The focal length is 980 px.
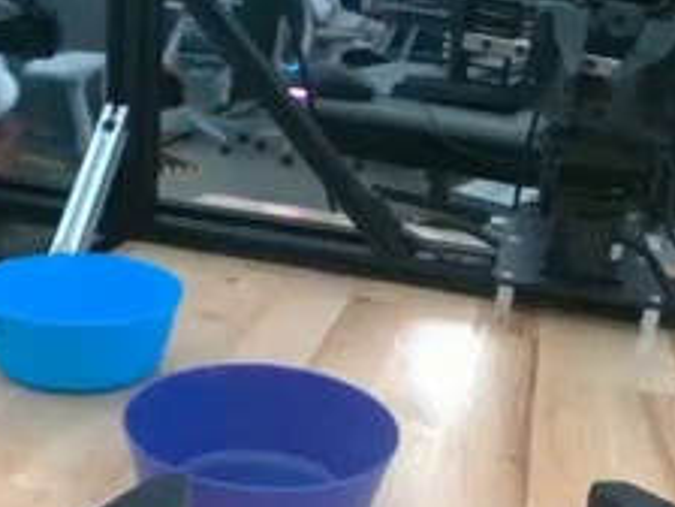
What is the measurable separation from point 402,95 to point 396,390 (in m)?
0.734

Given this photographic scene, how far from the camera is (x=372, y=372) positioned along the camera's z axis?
60.3cm

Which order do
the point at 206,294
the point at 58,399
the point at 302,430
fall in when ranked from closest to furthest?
1. the point at 302,430
2. the point at 58,399
3. the point at 206,294

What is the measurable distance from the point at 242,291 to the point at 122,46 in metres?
0.218

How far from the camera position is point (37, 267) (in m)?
0.598

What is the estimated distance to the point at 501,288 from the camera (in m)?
0.745

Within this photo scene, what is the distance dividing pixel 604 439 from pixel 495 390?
7.5cm

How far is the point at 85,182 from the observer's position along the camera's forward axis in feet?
2.472

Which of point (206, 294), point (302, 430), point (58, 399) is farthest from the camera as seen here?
point (206, 294)

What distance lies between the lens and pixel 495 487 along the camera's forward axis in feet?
1.590

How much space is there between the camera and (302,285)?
0.743 meters

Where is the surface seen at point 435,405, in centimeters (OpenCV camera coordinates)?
(5.7, 9.0, 57.0)

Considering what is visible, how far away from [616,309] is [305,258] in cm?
24.5

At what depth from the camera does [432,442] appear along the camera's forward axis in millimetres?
524

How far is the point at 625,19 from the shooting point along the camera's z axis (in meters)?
0.568

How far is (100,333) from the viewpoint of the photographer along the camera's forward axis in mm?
520

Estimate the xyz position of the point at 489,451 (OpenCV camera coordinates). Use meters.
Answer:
(0.082, 0.107, 0.523)

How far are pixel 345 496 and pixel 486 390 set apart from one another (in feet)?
0.734

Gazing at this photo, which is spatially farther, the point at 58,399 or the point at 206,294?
the point at 206,294

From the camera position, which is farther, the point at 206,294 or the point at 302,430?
the point at 206,294

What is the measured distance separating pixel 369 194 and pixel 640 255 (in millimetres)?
219

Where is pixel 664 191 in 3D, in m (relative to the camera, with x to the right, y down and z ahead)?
(0.242, -0.044, 0.734)
